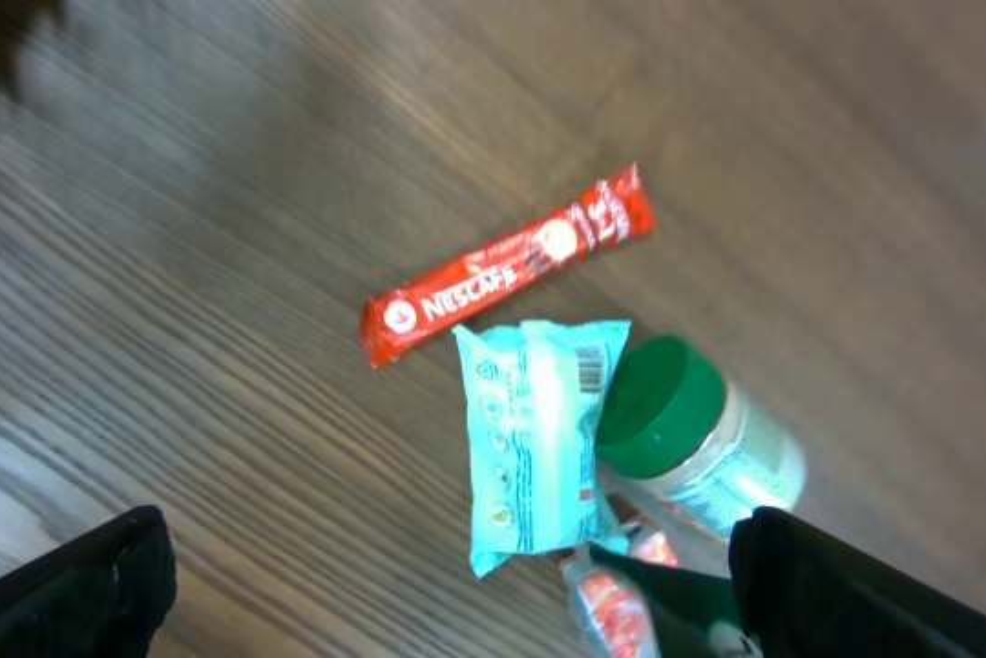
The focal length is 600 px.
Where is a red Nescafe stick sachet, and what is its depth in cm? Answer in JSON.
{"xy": [415, 311], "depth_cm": 27.7}
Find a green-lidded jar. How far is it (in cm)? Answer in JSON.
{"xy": [687, 437], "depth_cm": 24.7}
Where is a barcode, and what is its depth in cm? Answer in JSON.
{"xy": [590, 357], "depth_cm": 27.0}
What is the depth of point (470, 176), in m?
0.285
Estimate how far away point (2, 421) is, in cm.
26.6
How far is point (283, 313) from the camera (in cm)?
27.9
